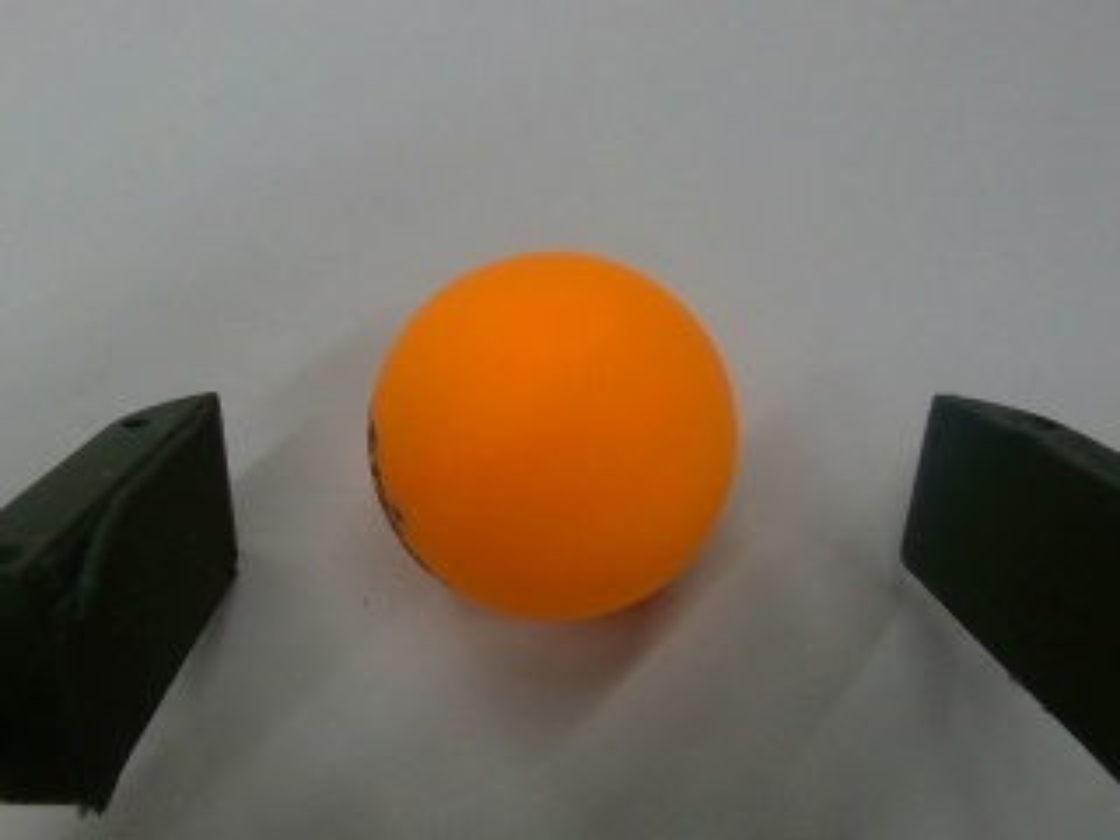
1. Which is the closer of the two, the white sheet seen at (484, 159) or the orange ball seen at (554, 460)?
the orange ball
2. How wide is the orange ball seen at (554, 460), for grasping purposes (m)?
0.038 metres
